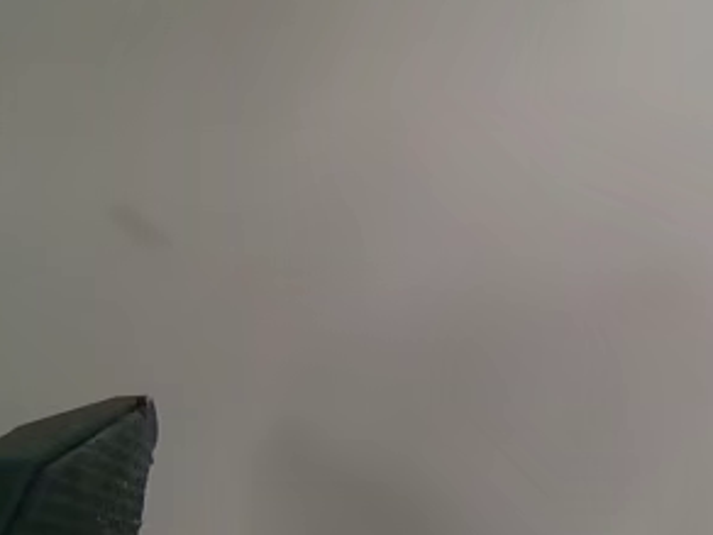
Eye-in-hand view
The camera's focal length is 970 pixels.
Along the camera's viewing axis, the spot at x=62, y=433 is 3 in out.
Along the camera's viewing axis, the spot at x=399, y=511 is 5 in out.
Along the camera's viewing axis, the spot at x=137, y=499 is 4 in out.
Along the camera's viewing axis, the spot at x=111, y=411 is 4 in out.
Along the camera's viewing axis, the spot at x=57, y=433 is 3 in out.
